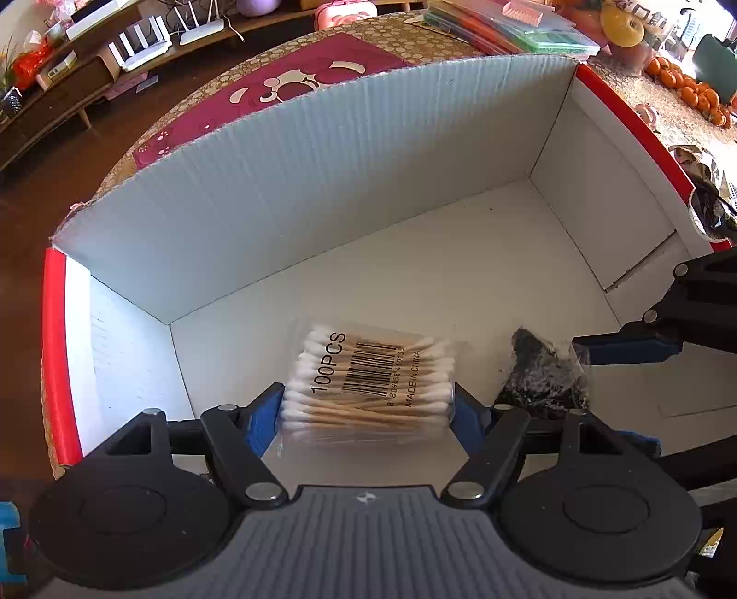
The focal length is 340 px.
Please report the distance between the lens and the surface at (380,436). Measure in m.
0.122 m
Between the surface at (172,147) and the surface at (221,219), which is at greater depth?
the surface at (172,147)
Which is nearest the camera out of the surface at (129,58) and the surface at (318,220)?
the surface at (318,220)
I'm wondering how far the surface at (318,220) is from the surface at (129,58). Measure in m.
1.641 m
